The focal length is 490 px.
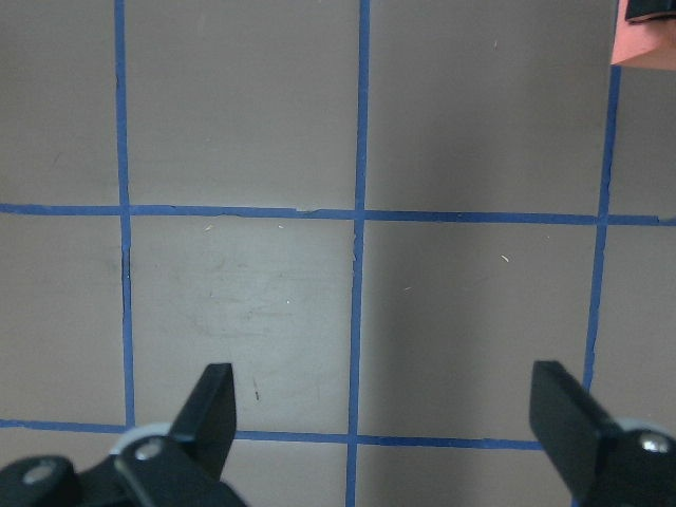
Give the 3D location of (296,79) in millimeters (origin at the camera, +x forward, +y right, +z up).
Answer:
(480, -49, 167)

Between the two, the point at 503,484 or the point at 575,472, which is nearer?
the point at 575,472

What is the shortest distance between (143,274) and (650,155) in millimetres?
517

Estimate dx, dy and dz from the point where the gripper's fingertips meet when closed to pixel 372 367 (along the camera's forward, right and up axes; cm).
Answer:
(35.3, 1.5, -8.1)

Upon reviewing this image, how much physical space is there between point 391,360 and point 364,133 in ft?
0.76

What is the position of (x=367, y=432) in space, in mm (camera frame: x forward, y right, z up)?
(522, 22, -191)

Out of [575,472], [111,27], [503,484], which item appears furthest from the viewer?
[503,484]

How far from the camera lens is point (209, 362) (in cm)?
51.9

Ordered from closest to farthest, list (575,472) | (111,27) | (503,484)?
(575,472)
(111,27)
(503,484)

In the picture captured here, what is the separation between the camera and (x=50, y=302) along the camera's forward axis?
20.35 inches

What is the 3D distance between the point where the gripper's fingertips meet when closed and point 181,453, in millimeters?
74

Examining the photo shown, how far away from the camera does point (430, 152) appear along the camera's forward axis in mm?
483

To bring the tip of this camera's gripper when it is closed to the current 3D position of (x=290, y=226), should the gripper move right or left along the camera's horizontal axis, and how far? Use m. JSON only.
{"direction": "left", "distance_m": 0.067}

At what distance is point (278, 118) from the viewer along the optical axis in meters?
0.48

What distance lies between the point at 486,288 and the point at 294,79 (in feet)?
0.92

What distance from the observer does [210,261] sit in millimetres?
505

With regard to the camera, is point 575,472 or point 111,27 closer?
point 575,472

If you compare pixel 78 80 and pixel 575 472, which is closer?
pixel 575 472

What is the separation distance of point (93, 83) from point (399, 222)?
33.3cm

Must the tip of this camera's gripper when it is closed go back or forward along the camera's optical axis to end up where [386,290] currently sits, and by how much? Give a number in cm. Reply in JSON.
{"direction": "forward", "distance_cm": 34.3}

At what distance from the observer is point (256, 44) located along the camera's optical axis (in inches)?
18.78

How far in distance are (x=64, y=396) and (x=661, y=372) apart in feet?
2.05

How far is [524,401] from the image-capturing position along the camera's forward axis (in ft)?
1.68

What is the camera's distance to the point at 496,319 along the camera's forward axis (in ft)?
1.65

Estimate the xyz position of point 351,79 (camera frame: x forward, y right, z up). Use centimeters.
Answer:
(47.8, 0.4, 16.6)

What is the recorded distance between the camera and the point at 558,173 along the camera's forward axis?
48.1cm

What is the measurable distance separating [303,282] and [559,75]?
31.9 centimetres
